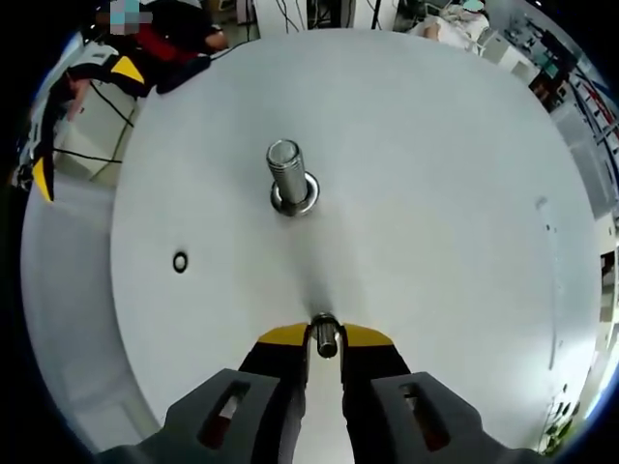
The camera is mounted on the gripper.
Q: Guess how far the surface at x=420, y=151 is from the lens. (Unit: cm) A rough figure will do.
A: About 18 cm
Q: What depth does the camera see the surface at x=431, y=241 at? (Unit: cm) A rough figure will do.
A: About 16 cm
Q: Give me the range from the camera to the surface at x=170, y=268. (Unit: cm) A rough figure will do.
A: About 15 cm
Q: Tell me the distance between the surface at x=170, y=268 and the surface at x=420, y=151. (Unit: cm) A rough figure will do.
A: About 27 cm
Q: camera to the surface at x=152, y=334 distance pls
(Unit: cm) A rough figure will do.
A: About 14 cm
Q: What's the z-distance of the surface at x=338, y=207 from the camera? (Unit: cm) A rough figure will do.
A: About 16 cm
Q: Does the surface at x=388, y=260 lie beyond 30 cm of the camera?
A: Nope
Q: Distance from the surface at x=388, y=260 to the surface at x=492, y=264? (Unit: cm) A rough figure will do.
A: About 12 cm
